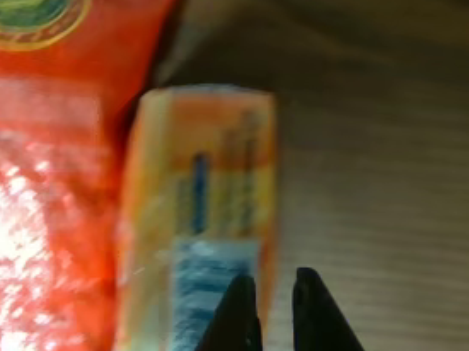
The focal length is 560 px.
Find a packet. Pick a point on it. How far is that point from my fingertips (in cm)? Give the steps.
Where the fingertips would meet: pixel (261, 321), depth ~ 9.5 cm
Packet: pixel (196, 215), depth ~ 10.0 cm
Ahead = object depth - fingertip depth = 10.0 - 9.5 = 0.5 cm
Right of the fingertips ~ -1.2 cm
Down from the fingertips ~ -1.7 cm
Total distance = sqrt(ahead**2 + right**2 + down**2) = sqrt(0.5**2 + (-1.2)**2 + (-1.7)**2) = 2.1 cm
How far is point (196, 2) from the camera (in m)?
0.149
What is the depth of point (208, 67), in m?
0.151
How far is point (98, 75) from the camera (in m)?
0.122
